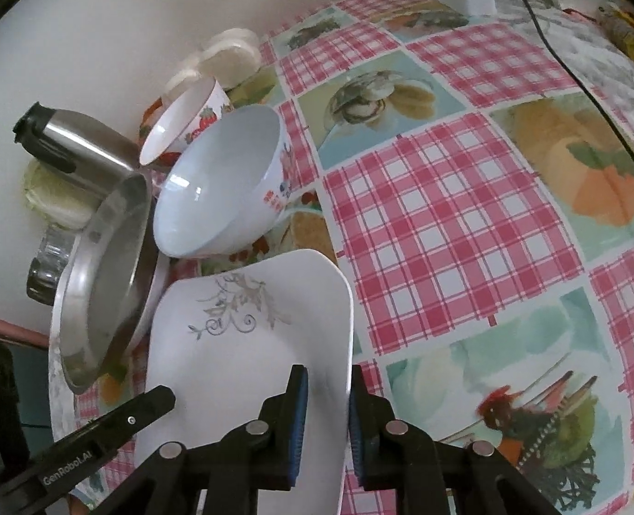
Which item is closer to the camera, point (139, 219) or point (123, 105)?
point (139, 219)

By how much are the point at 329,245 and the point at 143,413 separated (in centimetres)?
15.7

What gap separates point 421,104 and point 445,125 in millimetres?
29

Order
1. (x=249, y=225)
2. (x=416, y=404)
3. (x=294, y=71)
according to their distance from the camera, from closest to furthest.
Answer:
(x=416, y=404) → (x=249, y=225) → (x=294, y=71)

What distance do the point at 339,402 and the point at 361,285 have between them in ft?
0.216

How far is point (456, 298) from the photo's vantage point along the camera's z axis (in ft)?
0.408

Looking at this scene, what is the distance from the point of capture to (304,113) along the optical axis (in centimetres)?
23.2

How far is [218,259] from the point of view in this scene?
214 mm

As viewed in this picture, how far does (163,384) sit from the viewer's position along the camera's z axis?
0.559ft

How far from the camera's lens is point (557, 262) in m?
0.104

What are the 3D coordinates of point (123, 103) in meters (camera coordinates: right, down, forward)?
(-0.408, -0.349, 0.440)

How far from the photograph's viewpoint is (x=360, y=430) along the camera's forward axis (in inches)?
2.81

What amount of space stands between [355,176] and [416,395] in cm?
13.4

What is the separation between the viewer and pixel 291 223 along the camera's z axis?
19.0cm

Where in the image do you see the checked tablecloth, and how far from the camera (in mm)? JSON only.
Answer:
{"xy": [456, 231], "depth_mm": 136}

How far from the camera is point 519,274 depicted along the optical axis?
0.113 m

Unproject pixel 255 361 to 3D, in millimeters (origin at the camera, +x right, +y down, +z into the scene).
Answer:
(-35, 59, 152)

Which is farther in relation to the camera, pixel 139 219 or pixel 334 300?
pixel 139 219
